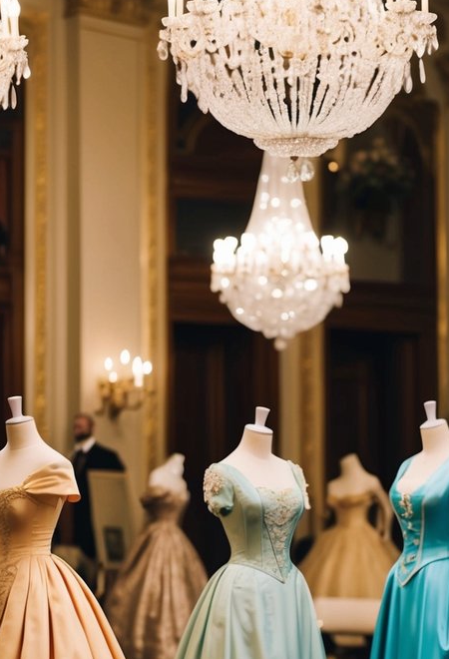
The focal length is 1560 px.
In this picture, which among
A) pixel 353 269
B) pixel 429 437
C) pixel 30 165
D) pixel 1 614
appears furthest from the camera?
pixel 353 269

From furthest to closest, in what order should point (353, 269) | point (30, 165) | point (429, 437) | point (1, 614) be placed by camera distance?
point (353, 269)
point (30, 165)
point (429, 437)
point (1, 614)

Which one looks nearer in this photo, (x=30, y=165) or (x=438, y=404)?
(x=30, y=165)

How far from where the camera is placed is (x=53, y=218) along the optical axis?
10224 mm

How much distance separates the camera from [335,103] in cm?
567

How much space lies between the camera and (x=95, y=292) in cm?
1019

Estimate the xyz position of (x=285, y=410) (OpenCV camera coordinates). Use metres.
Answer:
(0.46, 0.60, 11.55)

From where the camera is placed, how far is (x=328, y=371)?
1225 centimetres

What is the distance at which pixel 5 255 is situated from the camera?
10002 mm

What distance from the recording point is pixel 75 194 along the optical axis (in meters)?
10.2

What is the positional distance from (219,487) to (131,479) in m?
5.06

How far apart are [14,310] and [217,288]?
1.30 meters

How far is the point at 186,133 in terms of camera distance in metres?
11.1

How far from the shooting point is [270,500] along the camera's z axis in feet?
17.4

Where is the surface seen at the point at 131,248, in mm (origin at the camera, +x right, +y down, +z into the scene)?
(-623, -543, 10464)

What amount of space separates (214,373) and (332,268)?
6.06 ft

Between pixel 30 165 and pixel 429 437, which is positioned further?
pixel 30 165

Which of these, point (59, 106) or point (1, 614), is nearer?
point (1, 614)

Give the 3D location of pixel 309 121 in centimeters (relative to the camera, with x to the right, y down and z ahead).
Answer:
(31, -76, 571)

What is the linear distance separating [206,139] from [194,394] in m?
1.85

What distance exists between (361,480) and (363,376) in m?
2.10

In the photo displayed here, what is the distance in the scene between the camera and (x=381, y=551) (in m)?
10.4

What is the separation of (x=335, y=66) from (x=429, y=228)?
724 cm
